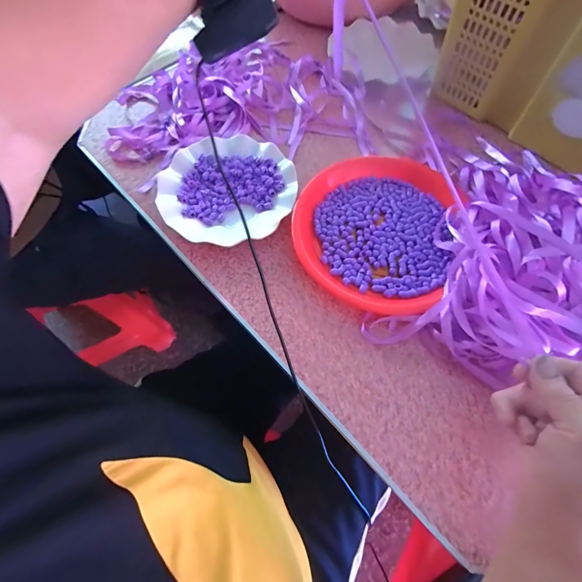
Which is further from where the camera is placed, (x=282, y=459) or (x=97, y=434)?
(x=282, y=459)

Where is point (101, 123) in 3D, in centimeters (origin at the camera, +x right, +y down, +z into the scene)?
(-30.9, -27.4, 51.4)

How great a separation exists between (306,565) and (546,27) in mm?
671

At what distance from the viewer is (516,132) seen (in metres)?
0.474

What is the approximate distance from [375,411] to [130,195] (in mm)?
427

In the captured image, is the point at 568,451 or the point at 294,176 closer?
the point at 568,451

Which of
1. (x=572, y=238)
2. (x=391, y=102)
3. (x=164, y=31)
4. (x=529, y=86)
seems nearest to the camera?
(x=164, y=31)

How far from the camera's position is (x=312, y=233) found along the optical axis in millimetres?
401

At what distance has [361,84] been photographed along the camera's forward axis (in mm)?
529

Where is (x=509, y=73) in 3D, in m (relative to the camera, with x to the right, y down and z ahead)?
(0.302, -0.300, 0.435)

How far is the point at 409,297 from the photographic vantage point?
365 mm

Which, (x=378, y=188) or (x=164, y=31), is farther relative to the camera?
(x=378, y=188)

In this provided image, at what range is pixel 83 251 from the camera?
0.622 metres

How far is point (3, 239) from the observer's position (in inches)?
7.50

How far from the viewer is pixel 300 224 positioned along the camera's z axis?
40.0cm

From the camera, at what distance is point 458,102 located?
1.653ft

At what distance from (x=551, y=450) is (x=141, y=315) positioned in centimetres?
106.1

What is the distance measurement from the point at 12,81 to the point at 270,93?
425 millimetres

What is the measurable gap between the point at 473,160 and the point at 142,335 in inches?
39.02

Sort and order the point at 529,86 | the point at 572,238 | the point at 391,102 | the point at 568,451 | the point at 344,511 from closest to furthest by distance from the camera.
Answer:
1. the point at 568,451
2. the point at 572,238
3. the point at 344,511
4. the point at 529,86
5. the point at 391,102

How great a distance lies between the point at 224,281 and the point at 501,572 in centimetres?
36.5

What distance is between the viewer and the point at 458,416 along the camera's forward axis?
0.316 meters

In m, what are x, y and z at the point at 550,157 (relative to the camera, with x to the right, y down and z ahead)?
(0.376, -0.194, 0.457)
